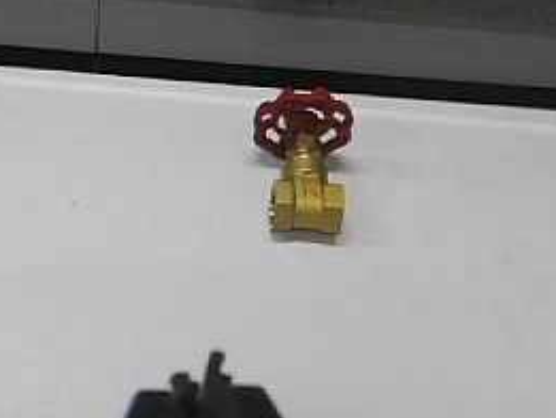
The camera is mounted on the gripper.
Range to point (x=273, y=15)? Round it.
Approximately 59 cm.
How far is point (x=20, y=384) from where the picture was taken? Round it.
Approximately 42 cm.
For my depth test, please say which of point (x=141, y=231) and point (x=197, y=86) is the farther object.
Point (x=197, y=86).
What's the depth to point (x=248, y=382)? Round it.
Approximately 44 cm.
